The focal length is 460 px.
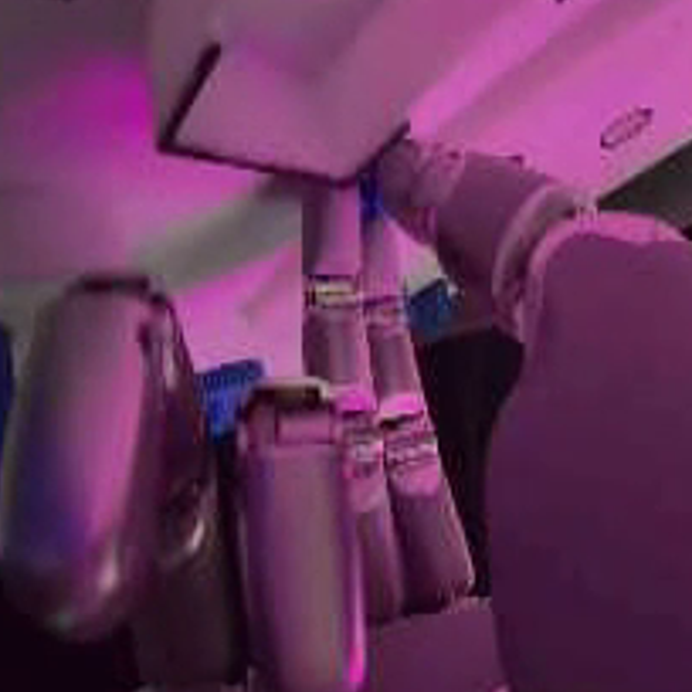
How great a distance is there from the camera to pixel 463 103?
0.112 metres

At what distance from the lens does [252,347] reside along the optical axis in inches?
9.29

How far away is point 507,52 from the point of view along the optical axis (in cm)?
9.6

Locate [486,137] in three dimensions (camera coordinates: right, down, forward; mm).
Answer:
(38, -47, 118)

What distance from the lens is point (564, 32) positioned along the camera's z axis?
0.303ft

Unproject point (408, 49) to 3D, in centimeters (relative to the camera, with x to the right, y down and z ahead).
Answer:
(0.9, -4.1, 7.3)

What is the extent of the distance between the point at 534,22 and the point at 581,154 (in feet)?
0.253

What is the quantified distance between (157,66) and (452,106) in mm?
78

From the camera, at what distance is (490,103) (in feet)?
0.363

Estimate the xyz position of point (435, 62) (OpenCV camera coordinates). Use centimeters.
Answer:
(1.4, -3.9, 7.1)

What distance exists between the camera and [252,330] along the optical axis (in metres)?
0.210

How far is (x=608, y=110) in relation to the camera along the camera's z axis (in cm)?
12.3

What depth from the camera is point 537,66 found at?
3.95 inches

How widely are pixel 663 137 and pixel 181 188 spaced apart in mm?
197

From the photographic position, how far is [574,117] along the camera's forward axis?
0.121 metres
